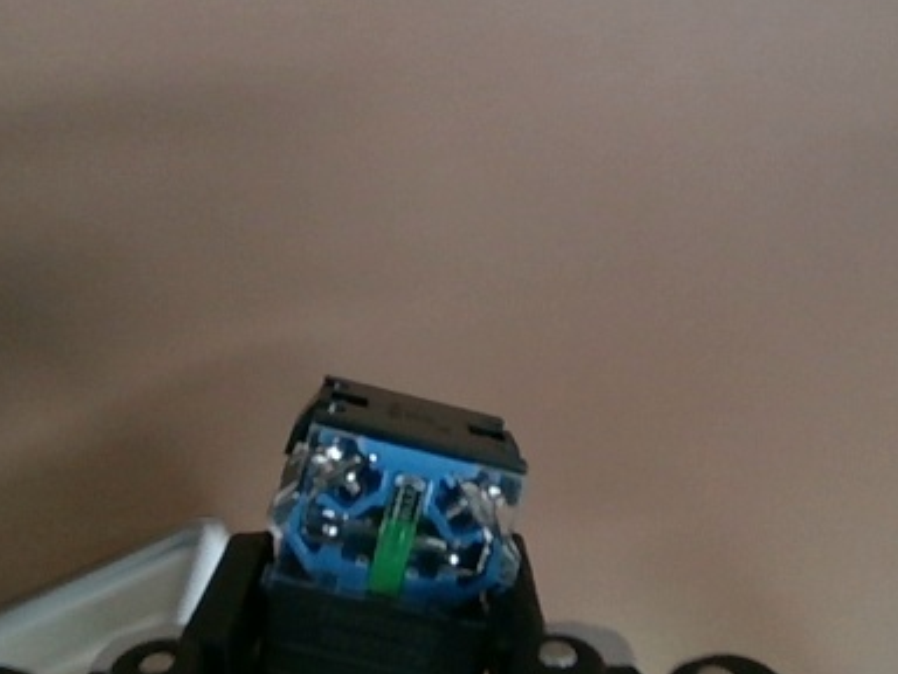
The true width of the button is 1.3 inches.
The distance between the lens and the button is 4.9 inches.
